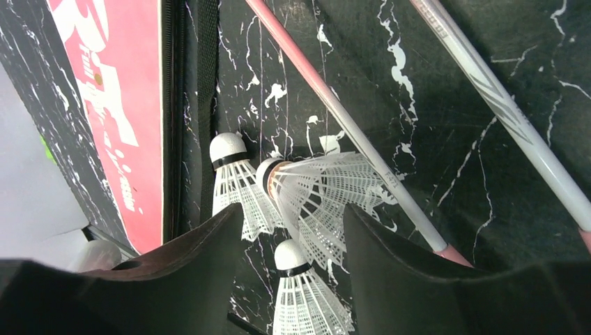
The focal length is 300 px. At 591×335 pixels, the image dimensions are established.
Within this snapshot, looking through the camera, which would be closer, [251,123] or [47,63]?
[251,123]

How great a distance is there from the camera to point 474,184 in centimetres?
14.0

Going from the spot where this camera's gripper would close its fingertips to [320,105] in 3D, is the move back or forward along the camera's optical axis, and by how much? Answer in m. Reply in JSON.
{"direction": "forward", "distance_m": 0.023}

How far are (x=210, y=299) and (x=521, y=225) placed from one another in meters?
0.137

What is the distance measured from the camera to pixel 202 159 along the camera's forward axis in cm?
27.3

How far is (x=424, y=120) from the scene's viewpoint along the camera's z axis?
14.1 cm

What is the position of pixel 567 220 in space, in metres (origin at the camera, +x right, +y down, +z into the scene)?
(0.113, 0.021, 0.124)

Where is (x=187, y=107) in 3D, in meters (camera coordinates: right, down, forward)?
(-0.091, -0.053, 0.253)

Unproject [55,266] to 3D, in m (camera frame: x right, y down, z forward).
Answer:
(-0.567, 0.225, 0.702)

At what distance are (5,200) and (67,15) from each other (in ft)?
1.826

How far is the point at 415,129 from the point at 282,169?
0.078 metres

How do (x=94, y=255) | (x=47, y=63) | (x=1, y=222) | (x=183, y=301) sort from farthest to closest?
(x=1, y=222) → (x=94, y=255) → (x=47, y=63) → (x=183, y=301)

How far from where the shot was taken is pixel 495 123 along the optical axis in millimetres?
124

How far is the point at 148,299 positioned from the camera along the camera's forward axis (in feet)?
0.180

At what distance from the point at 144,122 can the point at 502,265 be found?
293mm

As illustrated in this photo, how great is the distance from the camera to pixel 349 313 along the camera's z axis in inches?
9.42

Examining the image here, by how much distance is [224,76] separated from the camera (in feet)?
0.687

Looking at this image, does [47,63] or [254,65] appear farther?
[47,63]

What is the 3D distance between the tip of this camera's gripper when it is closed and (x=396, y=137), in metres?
0.065

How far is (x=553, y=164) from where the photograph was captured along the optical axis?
0.104 meters

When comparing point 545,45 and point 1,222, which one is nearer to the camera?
point 545,45

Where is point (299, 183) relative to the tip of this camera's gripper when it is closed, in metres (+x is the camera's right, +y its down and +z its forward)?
(0.003, -0.013, 0.012)

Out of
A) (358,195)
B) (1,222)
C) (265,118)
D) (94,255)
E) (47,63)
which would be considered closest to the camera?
(358,195)

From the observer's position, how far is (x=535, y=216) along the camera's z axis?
0.428ft

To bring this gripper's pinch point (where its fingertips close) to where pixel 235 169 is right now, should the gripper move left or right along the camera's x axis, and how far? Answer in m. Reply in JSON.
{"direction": "left", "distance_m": 0.041}

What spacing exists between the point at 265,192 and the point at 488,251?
0.422 ft

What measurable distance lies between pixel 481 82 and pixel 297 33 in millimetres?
96
